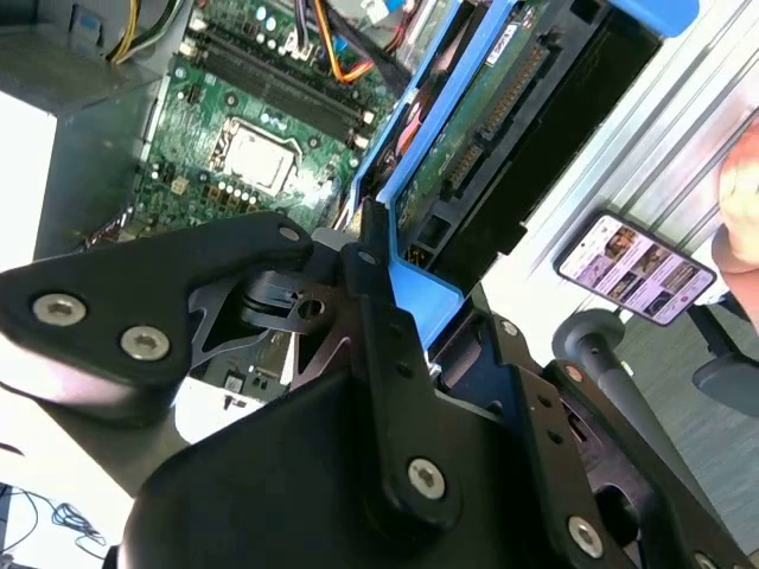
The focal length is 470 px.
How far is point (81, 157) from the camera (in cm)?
30.7
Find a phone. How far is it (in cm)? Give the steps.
Position in the image: (614, 260)
Endpoints: (618, 305), (653, 236)
Size in pixels = sqrt((653 - 618)^2 + (305 - 236)^2) = 77 px
True size: about 8.1 cm
Distance = focal length * true size / size in pixels = 470 * 8.1 / 77 = 49.4 cm
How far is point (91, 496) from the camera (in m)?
0.062
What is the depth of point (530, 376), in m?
0.100
